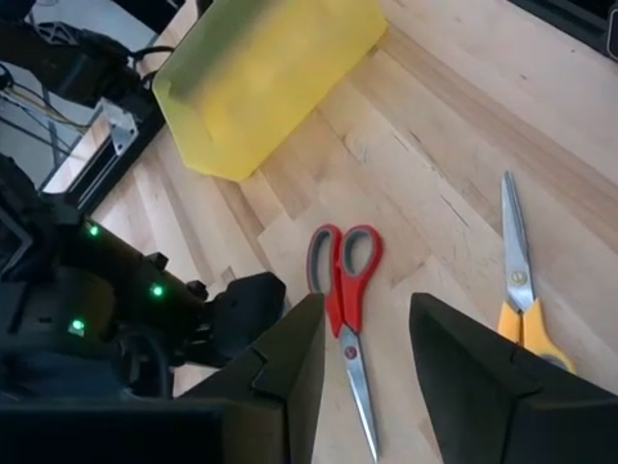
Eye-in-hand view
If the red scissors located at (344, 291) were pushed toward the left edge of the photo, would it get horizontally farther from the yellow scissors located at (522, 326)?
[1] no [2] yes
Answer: [2] yes
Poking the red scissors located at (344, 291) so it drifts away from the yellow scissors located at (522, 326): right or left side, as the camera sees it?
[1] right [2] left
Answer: [1] right
